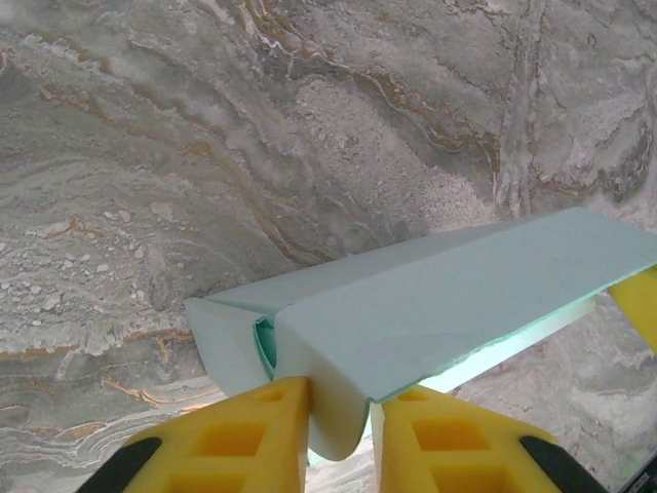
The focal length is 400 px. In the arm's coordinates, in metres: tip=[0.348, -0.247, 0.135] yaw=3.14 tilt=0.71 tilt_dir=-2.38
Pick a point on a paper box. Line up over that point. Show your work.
Paper box: at (463, 287)
Going straight down, the gripper lands at: (339, 398)
Error right in the image ≈ 0.036 m
Error up in the image ≈ 0.025 m
Image right, in the arm's axes = (cos(yaw), sin(yaw)) = (cos(3.14), sin(3.14)) = (-1.000, 0.002)
Image up, in the arm's axes = (-sin(yaw), cos(yaw)) = (-0.002, -1.000)
Move = error right × image right + error up × image up = 0.036 × (-1.000, 0.002) + 0.025 × (-0.002, -1.000) = (-0.036, -0.025) m
Target = tip + move = (0.348, -0.247) + (-0.036, -0.025) = (0.312, -0.272) m
Length of the move = √((-0.036)² + (-0.025)²) = 0.044 m
Already lined up (within 0.02 m)? 0.044 ≥ 0.02, so no
